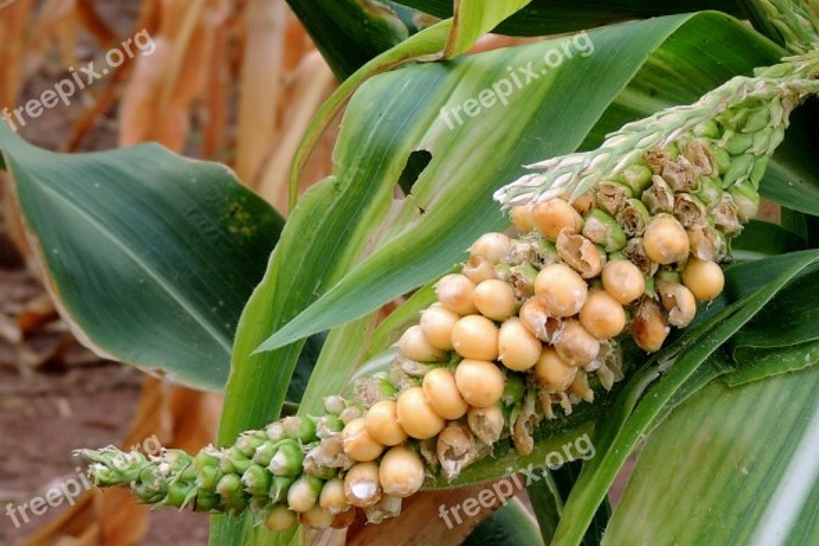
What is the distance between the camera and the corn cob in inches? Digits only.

10.0

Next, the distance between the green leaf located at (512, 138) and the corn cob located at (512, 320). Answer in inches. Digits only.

2.5

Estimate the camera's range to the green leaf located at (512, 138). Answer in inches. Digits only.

12.2

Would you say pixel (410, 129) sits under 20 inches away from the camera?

Yes.

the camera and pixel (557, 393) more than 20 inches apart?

No.

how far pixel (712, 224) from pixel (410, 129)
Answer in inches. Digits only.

3.0

